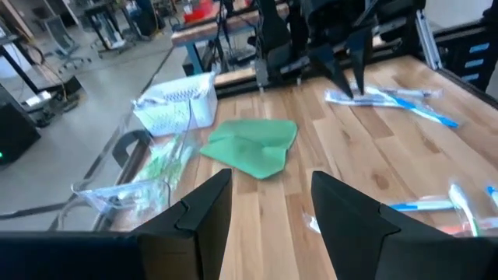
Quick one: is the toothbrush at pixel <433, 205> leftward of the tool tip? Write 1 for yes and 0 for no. 0
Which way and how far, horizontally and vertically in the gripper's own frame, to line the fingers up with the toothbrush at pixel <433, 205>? The gripper should go 0.234 metres right and 0.139 metres down.
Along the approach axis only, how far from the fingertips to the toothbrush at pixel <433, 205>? I'd say 0.189 metres.
